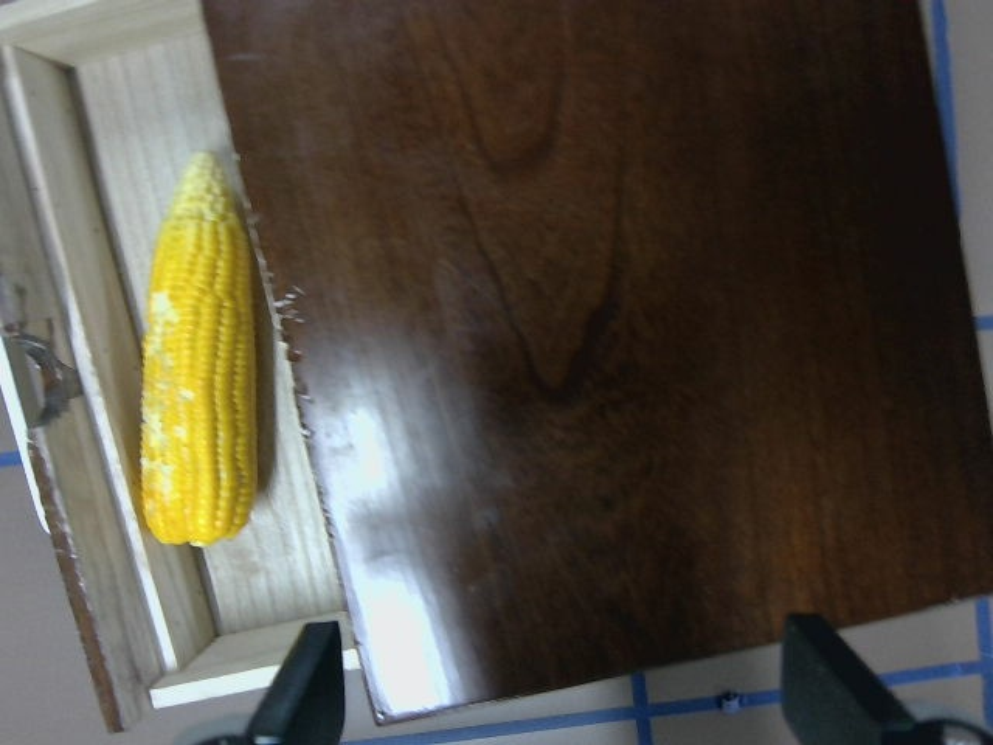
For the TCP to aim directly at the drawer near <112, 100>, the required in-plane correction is 8.5 inches to the left and 6.9 inches up.
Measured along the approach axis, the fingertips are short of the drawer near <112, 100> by 9.0 inches.
